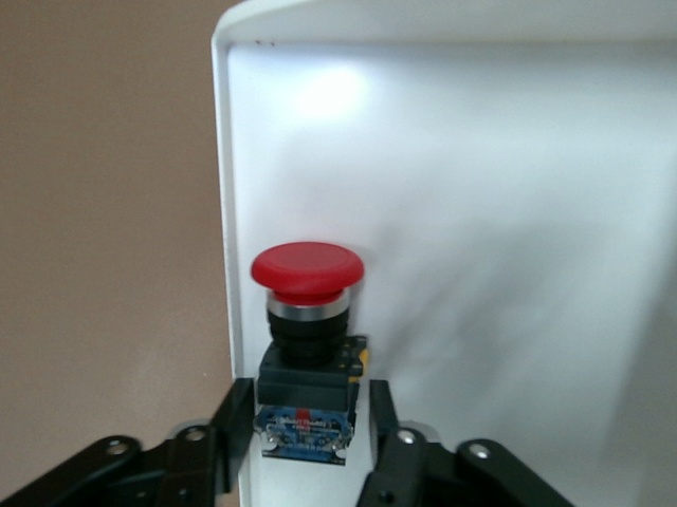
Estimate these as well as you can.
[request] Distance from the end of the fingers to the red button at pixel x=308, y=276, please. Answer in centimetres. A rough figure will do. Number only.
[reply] 6
